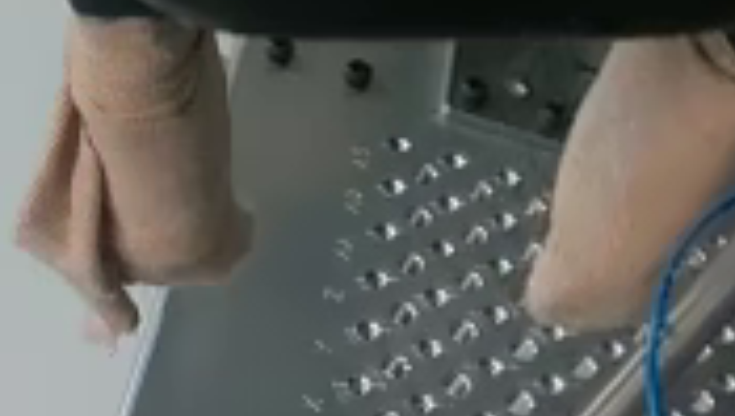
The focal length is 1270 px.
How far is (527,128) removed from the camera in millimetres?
464

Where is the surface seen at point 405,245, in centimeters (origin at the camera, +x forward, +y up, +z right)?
(42.0, -1.2, 1.2)

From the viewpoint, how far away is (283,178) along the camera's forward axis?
423 mm

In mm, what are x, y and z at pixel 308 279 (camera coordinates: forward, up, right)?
(401, -22, -19)

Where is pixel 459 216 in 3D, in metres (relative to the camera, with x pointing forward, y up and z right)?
(0.435, -0.003, 0.031)

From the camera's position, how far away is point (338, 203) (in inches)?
16.64

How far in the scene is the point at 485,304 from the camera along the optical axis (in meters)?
0.416

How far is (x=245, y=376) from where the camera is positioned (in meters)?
0.374

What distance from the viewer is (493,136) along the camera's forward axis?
1.515 feet

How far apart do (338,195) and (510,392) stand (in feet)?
0.282

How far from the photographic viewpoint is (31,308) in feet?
1.207

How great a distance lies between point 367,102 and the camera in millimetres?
455

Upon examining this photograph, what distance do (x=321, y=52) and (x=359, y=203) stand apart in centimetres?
6.8

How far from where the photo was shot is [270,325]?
386 mm
